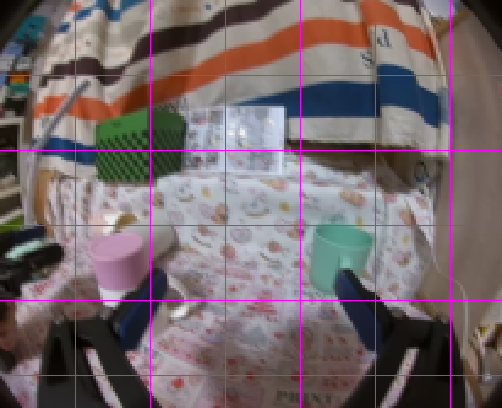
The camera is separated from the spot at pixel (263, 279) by 29.9 cm.
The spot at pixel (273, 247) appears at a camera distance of 33.8 cm.
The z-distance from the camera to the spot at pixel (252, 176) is 34.8 cm.
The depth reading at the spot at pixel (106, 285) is 14.0 cm.
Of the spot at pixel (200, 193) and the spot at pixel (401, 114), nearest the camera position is the spot at pixel (401, 114).
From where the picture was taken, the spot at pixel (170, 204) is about 35.5 cm away.
